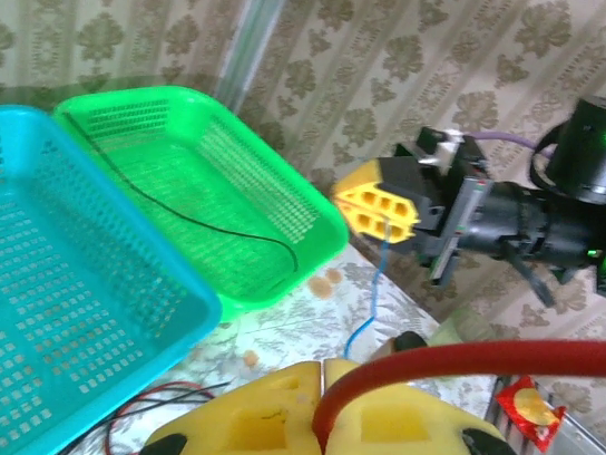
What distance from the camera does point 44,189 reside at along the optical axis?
524mm

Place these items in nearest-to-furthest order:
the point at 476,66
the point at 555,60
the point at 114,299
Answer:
the point at 114,299 → the point at 555,60 → the point at 476,66

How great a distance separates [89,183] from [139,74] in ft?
0.857

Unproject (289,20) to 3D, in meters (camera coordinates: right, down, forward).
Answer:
(-0.024, -0.358, 0.747)

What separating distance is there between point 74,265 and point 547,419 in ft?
2.222

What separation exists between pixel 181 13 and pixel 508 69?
481 millimetres

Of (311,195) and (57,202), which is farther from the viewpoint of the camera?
(311,195)

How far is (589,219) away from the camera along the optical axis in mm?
300

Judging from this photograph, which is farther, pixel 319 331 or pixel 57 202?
pixel 319 331

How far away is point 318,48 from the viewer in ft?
2.414

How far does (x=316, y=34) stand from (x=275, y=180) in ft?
0.875

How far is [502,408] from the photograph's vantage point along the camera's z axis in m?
0.658

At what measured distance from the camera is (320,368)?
0.087 metres

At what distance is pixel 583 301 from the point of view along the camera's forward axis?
0.644 meters

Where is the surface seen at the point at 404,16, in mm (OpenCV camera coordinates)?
(153, -316, 639)

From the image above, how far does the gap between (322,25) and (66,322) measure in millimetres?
578

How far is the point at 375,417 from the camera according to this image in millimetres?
72

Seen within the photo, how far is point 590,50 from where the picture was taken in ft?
1.745

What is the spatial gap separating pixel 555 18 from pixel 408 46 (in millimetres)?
199

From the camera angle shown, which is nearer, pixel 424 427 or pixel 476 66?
pixel 424 427

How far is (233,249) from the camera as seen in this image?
636 mm

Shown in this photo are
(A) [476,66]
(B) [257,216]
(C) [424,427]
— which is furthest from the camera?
(B) [257,216]

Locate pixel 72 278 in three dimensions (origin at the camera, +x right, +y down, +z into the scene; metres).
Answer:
(-0.260, 0.057, 0.497)
